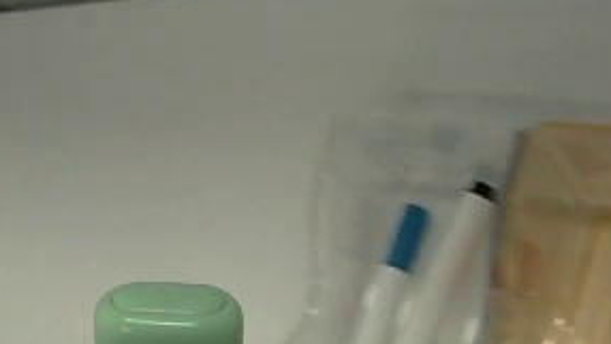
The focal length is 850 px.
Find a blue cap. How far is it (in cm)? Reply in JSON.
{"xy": [404, 246], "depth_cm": 36.3}
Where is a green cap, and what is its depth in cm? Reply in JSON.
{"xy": [167, 336], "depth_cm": 13.1}
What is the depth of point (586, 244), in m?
0.325
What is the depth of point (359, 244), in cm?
39.7
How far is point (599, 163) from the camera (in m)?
0.330
